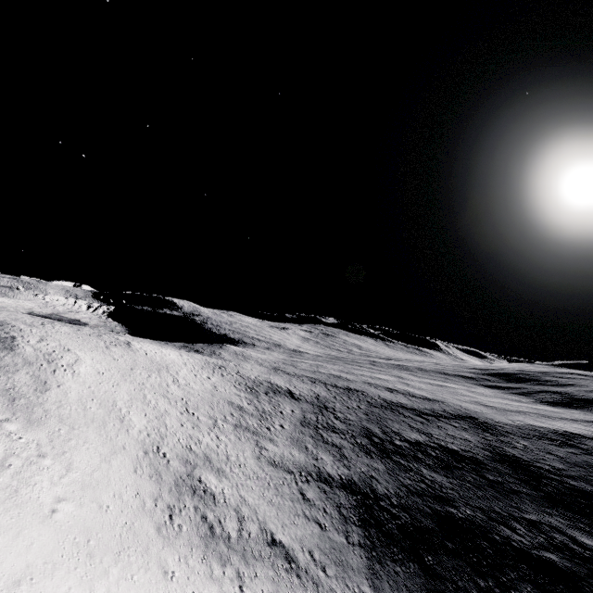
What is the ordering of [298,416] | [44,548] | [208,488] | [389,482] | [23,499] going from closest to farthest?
1. [44,548]
2. [23,499]
3. [208,488]
4. [389,482]
5. [298,416]

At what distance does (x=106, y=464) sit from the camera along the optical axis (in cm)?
2700

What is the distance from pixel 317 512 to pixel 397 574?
353 inches

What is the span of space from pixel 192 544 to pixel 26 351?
3032 cm

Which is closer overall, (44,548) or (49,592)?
(49,592)

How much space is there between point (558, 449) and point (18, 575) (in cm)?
7455

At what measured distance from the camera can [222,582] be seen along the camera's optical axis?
21.7 m

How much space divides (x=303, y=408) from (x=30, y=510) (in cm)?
4644

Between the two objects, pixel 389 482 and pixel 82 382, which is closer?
pixel 82 382

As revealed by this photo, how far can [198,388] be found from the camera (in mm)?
53344

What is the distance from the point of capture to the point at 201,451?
3556cm

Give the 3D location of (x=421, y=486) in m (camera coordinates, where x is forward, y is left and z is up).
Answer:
(40.53, -17.04, -26.03)

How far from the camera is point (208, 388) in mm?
55281

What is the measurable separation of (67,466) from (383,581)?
95.6 ft

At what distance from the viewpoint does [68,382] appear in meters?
34.7

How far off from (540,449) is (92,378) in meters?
74.4

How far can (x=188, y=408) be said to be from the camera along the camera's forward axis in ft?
147

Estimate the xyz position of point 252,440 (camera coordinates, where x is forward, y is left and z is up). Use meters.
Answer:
(42.72, 6.34, -20.76)

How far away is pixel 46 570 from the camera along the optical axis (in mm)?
16188

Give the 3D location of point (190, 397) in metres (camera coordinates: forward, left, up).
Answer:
(48.19, 17.24, -16.49)

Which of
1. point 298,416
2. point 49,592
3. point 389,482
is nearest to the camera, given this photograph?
point 49,592

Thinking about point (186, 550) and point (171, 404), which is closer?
point (186, 550)

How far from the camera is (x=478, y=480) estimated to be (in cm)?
4306
